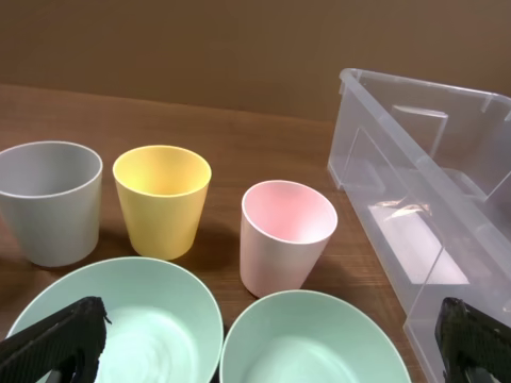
The straight-line distance between the gripper tips and the grey cup is 0.276 m.
The bowl seen at 305,338 sits 0.186 m from the gripper's fingertips.
